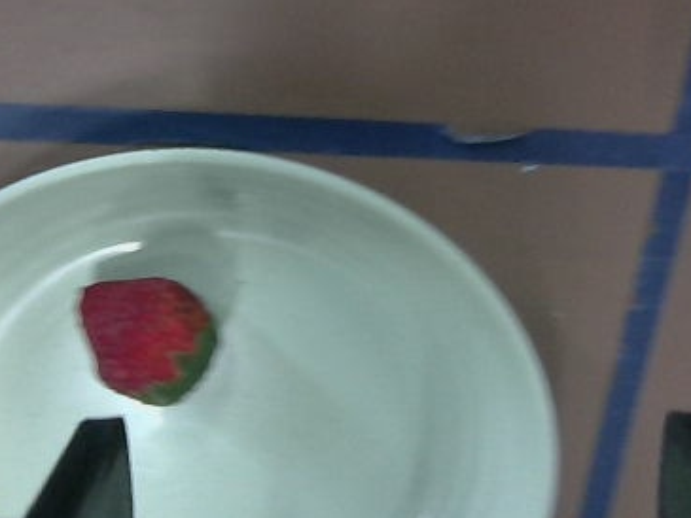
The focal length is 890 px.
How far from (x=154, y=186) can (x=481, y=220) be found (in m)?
0.08

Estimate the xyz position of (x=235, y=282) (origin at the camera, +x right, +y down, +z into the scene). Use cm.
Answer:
(-2.8, 0.6, 22.7)

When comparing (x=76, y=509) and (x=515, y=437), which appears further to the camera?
(x=515, y=437)

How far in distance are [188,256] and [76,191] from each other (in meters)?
0.04

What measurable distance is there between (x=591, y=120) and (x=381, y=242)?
0.194 feet

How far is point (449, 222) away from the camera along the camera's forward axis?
22.6 cm

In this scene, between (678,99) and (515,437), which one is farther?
(515,437)

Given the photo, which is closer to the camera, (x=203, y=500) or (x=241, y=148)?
(x=241, y=148)

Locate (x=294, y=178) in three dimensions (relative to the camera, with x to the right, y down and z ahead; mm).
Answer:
(-12, -19, 208)

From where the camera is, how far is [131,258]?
0.714 feet

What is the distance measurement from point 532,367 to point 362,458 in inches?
2.16

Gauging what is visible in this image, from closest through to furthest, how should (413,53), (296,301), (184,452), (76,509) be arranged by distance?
(76,509), (413,53), (296,301), (184,452)

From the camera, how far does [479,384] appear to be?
0.24 metres

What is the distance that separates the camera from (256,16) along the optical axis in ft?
0.67

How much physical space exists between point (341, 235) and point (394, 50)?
0.05 metres

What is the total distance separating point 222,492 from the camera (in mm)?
258

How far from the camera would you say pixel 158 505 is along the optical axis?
10.19 inches

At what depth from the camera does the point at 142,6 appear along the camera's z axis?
0.665 feet

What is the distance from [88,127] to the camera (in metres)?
0.22

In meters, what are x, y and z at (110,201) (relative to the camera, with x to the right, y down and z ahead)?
(-0.053, -0.013, 0.200)

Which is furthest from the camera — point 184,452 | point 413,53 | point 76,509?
point 184,452

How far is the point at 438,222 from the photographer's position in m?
0.23

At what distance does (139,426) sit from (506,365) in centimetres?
10.2
